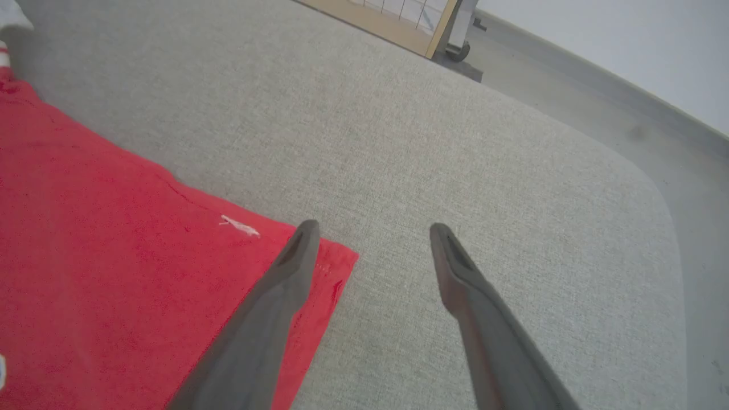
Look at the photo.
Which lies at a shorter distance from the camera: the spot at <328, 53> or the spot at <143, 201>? Closer: the spot at <143, 201>
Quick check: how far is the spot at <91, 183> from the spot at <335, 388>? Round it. Around 20 cm.
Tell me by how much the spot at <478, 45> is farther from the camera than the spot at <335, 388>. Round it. Looks like 73 cm.
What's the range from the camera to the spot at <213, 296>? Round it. Maybe 16 cm.
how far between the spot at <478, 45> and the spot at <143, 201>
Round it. About 101 cm.
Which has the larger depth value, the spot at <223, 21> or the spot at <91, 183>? It would be the spot at <223, 21>.
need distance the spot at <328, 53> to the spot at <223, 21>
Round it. 10 cm
